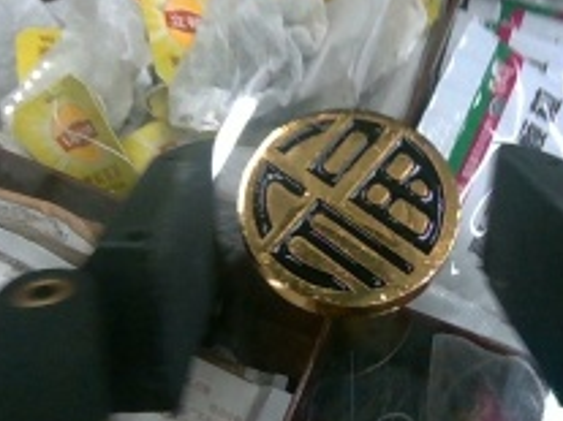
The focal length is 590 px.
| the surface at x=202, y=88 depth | 0.144 meters |
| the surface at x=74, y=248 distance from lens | 0.133 meters |
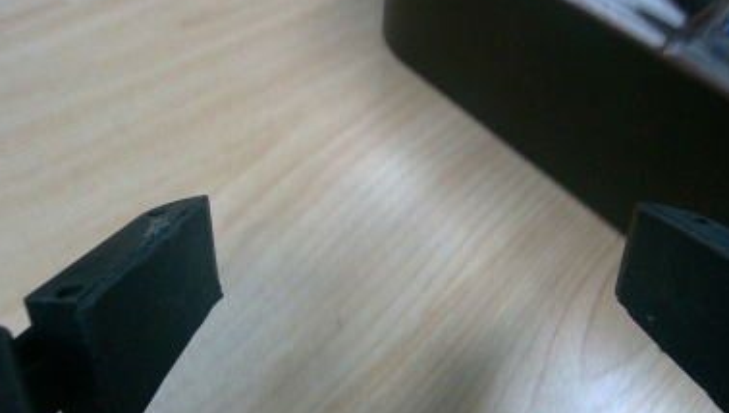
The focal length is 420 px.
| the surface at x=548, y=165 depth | 0.158 meters |
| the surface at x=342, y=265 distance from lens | 0.141 meters |
